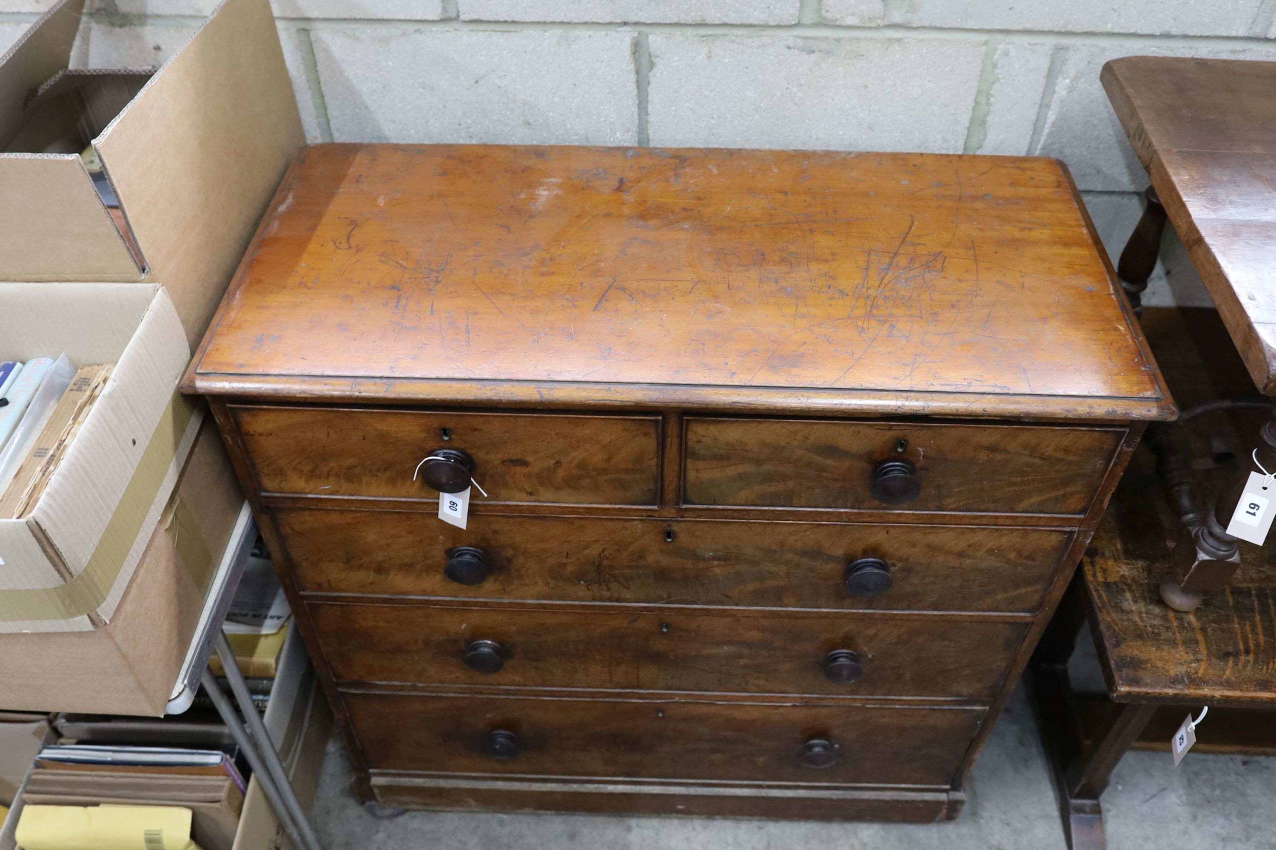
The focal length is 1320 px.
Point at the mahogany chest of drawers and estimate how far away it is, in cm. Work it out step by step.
Location: (675, 466)
Edge pixels: (231, 451), (1119, 466)
Apparent size = sqrt((1119 - 231)^2 + (466 - 451)^2) = 888 px
Actual size: about 100.0 cm
Distance from the camera = focal length * actual size / apparent size = 1320 * 100.0 / 888 = 148.6 cm
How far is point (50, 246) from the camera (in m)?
1.325
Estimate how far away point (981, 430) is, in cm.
135.4
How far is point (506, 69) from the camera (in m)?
1.696
